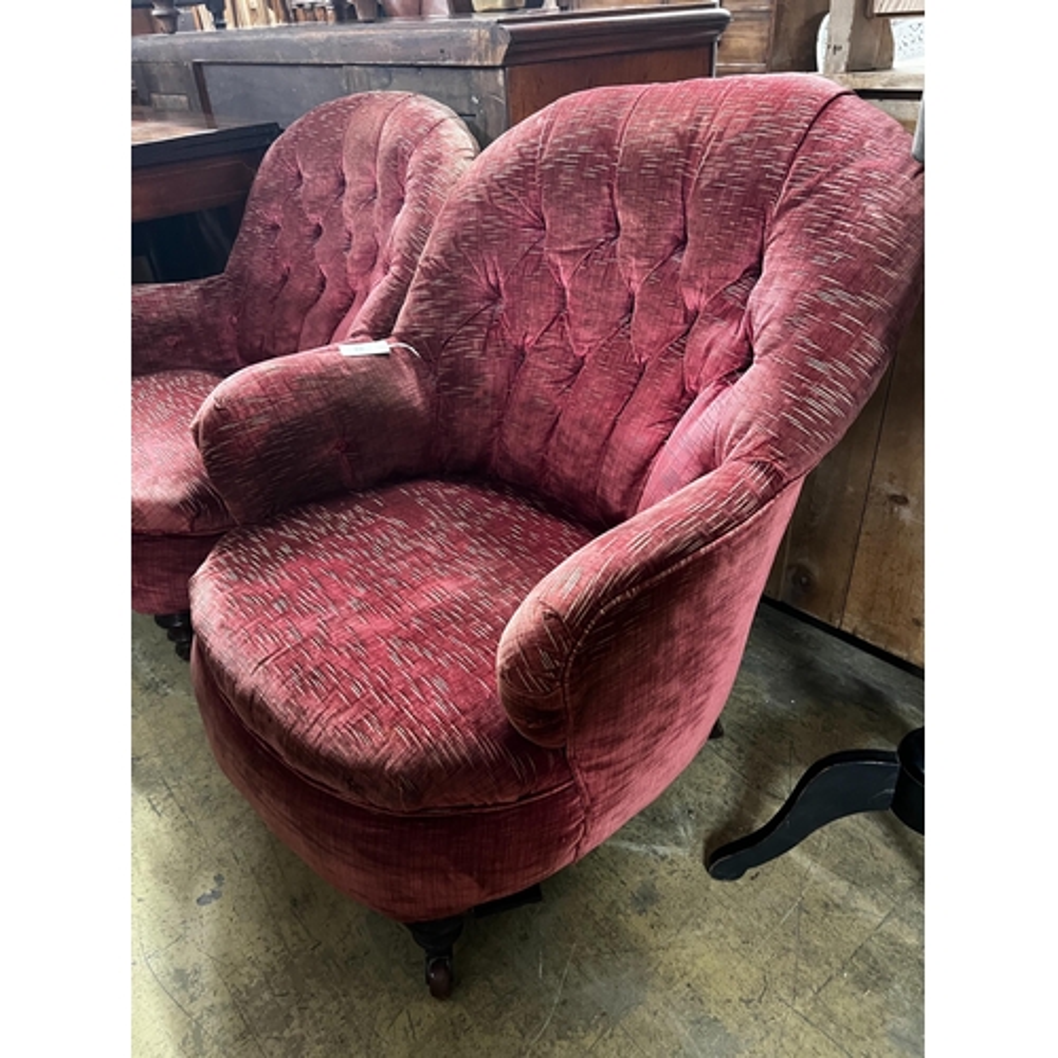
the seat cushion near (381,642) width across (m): 0.45
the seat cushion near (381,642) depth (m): 1.27
